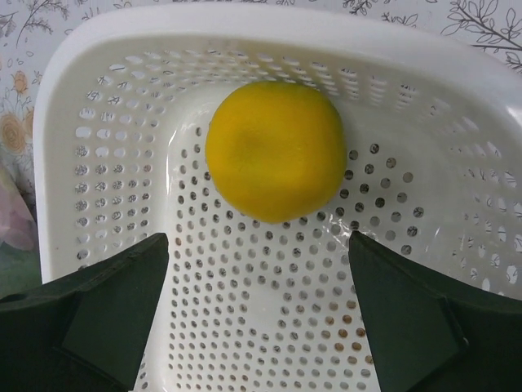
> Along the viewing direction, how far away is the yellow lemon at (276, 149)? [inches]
5.8 inches.
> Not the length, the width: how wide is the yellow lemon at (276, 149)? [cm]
7.0 centimeters.
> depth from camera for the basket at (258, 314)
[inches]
9.5 inches.
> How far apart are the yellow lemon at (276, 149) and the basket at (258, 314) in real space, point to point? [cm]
14.5 centimeters.
